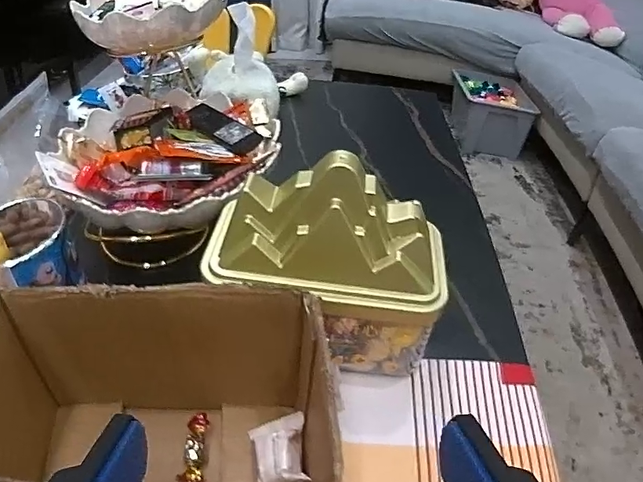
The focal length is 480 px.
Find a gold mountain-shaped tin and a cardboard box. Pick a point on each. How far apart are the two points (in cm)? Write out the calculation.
Gold mountain-shaped tin: at (327, 233), depth ≈ 37.3 cm
Cardboard box: at (57, 361), depth ≈ 35.6 cm
Offset in the image plane ≈ 24.0 cm
Depth offset = 37.3 - 35.6 = 1.7 cm
Distance = √(offset in the image plane² + depth offset²) = √(24.0² + 1.7²) = 24.1 cm
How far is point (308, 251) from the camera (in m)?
0.380
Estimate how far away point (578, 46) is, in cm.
151.6
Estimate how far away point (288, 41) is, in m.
2.345
